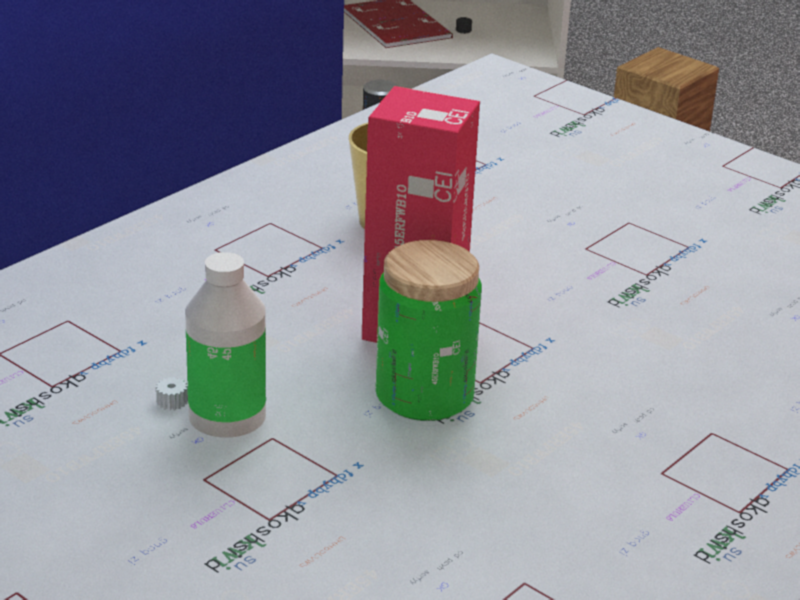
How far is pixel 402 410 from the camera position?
1349mm

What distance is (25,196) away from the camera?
1874mm

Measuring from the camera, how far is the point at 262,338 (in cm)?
130.2

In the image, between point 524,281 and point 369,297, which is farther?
point 524,281

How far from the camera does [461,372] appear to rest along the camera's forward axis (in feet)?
4.387

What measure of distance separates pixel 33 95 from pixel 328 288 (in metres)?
0.499

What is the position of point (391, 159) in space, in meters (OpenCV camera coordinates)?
(-0.007, -0.116, 1.358)

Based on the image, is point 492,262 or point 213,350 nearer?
point 213,350

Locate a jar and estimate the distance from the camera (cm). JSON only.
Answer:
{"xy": [428, 330], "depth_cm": 130.4}

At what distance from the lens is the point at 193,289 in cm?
152.1

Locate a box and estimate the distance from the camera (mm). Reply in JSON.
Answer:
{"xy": [416, 180], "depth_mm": 1360}

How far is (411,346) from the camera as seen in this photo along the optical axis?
1.315m

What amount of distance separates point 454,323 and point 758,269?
420mm

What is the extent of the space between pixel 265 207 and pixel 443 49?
1.476 metres

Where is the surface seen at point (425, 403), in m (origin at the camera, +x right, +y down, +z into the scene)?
(0.021, 0.084, 1.340)

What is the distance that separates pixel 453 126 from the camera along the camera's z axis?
133.5cm

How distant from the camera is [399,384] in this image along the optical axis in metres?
1.339

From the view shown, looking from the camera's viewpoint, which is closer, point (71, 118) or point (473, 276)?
point (473, 276)

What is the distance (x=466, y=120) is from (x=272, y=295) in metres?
0.280
